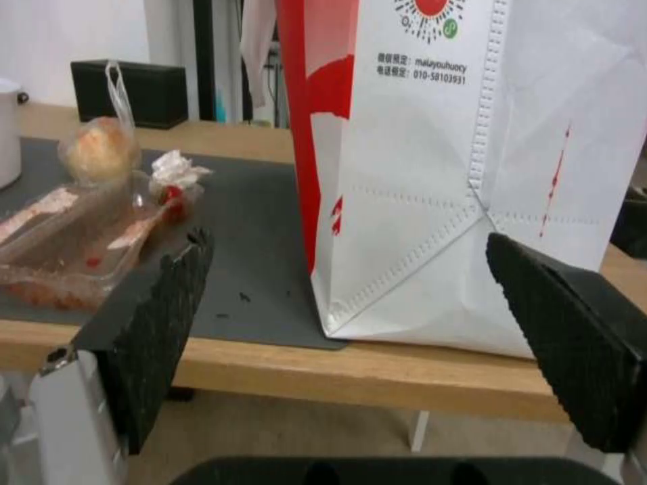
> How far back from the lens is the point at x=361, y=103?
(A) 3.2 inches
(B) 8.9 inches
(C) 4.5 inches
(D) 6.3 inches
B
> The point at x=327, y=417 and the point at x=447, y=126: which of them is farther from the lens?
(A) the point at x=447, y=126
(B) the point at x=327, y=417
B
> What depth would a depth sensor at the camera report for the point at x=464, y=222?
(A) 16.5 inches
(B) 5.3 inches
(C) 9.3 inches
C
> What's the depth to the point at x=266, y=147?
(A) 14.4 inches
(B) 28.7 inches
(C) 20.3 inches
B
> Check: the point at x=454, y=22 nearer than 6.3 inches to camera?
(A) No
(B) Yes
A
